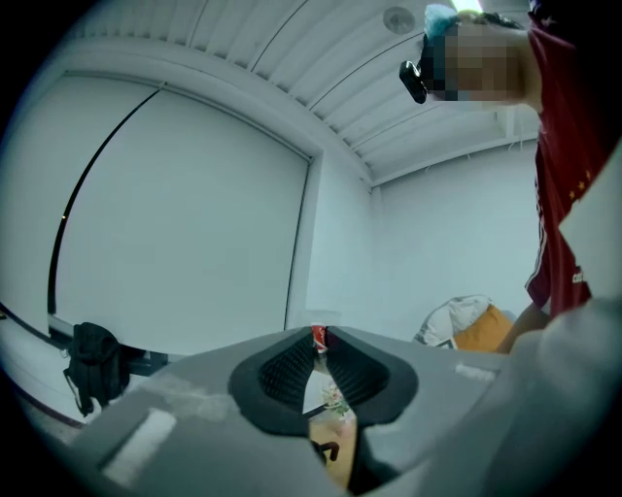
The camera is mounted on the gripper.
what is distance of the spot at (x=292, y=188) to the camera 1.32 meters
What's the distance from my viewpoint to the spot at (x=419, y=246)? 1.42 meters
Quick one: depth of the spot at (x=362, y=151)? 1.63 meters
